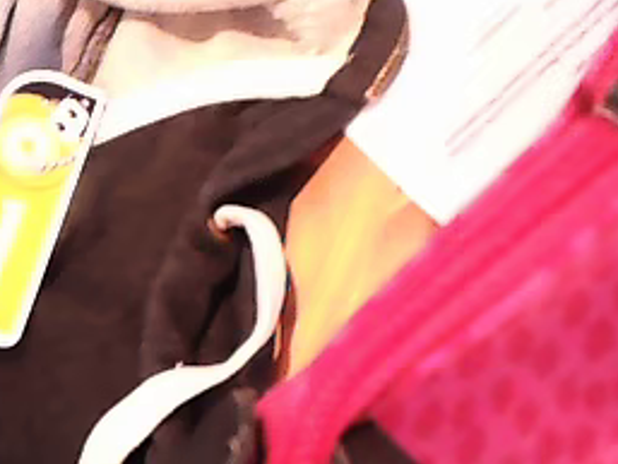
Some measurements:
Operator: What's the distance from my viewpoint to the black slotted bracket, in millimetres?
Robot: The camera can't see the black slotted bracket from here.
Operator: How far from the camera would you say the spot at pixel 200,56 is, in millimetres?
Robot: around 403 mm
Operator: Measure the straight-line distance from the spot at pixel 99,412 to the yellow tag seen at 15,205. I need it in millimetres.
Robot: around 80 mm
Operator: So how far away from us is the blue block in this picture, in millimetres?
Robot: I can't answer that: there isn't a blue block in the photo.
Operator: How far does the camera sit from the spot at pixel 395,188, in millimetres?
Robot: around 355 mm
